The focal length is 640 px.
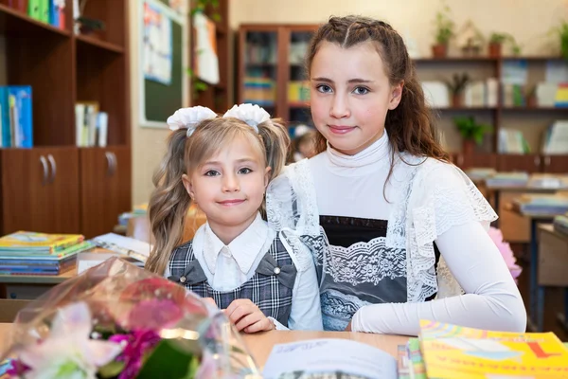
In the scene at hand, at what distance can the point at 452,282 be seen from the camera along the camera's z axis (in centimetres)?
155

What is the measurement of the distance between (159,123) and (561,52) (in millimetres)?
4432

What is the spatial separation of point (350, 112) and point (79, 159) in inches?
87.1

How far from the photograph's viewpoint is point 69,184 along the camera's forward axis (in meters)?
3.21

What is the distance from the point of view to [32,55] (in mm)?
3293

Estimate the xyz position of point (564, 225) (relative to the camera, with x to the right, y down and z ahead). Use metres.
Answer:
(1.32, 0.17, 3.01)

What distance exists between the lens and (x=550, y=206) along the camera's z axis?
12.5ft

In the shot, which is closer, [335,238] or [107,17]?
[335,238]

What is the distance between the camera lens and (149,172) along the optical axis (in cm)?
464

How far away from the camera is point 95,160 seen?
3.49m

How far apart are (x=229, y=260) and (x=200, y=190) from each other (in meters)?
0.18

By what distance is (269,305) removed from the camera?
1469 millimetres

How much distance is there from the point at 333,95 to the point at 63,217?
2.12 metres

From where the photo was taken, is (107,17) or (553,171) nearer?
(107,17)

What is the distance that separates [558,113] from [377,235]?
20.6 feet

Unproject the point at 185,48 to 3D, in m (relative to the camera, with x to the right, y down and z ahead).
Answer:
(-0.84, -1.20, 5.47)

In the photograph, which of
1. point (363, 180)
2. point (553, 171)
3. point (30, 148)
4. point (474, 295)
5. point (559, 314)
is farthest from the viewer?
point (553, 171)

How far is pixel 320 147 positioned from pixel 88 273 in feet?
3.38

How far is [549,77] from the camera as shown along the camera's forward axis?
701 centimetres

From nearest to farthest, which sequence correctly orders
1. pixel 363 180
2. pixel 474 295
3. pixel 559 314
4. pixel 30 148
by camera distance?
1. pixel 474 295
2. pixel 363 180
3. pixel 30 148
4. pixel 559 314

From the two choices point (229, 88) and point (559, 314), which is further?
point (229, 88)

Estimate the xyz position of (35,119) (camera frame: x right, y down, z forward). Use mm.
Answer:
(-1285, -360, 3311)

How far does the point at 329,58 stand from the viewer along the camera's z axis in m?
1.46
